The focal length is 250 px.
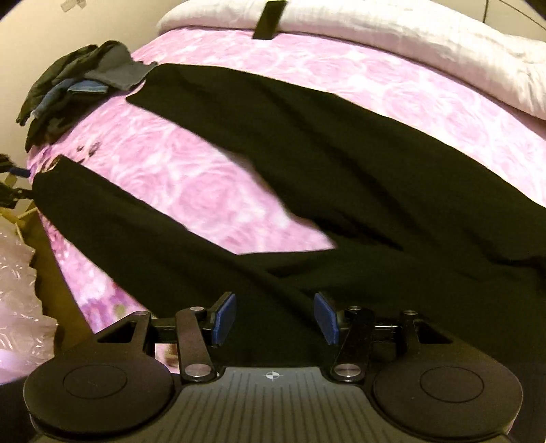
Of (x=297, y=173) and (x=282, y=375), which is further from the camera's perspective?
(x=297, y=173)

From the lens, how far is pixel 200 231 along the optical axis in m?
0.256

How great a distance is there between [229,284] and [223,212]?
0.081 metres

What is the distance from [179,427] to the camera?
0.120ft

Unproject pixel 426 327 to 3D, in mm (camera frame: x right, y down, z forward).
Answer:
(56, 32, 71)

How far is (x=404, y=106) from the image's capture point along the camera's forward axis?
303 mm

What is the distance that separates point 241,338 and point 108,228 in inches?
8.55

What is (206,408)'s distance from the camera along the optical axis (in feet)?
0.139

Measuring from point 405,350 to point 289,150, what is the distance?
258 mm

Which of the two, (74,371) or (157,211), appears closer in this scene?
(74,371)

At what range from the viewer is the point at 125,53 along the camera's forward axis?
1.672 ft

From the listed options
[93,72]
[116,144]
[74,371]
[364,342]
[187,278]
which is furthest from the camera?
[93,72]

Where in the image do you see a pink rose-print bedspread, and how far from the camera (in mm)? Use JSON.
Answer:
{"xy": [190, 191], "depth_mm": 285}

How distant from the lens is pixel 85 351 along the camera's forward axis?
5.2cm

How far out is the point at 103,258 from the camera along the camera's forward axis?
259mm

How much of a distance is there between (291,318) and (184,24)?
1.008 metres

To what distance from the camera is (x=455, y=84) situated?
320 mm

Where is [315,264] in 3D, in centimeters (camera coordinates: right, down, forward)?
(4.2, 2.6, 21.8)

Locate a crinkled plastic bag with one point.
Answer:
(17,279)
